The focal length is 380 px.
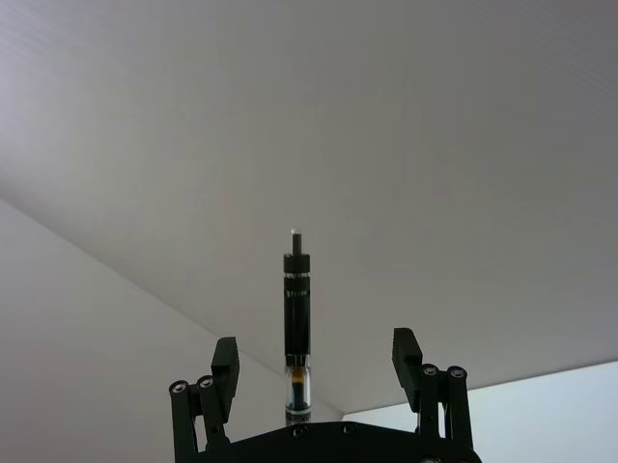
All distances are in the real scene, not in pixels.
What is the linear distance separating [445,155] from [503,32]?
0.294 ft

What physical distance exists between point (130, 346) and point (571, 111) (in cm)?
86.8

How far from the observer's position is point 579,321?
34.0 cm

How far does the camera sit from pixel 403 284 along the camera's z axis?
40.8cm

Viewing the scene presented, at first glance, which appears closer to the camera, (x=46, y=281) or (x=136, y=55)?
(x=136, y=55)

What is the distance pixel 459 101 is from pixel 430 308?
0.245 metres

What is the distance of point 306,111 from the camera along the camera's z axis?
0.303 meters

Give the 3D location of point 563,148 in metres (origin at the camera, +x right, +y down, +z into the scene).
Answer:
(0.164, -0.054, 0.240)

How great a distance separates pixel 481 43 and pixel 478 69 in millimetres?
15

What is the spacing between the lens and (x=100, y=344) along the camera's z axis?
809mm

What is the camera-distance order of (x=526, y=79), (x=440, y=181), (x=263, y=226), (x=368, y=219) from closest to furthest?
(x=526, y=79), (x=440, y=181), (x=368, y=219), (x=263, y=226)

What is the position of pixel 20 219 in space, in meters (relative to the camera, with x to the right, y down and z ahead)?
(-0.657, -0.029, 0.869)

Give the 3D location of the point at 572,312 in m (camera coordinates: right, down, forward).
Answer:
(0.238, 0.072, 0.336)

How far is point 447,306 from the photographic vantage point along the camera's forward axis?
0.404 m

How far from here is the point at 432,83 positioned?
0.245 metres

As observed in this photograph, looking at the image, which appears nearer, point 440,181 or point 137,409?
point 440,181

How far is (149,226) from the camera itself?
57.1 cm

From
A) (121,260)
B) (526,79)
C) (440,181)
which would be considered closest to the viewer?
(526,79)

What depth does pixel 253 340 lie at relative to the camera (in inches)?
29.60

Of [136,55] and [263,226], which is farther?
[263,226]

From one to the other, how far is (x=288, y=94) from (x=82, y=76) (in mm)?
244

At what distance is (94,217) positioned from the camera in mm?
662

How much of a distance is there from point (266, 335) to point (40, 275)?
54.1 cm
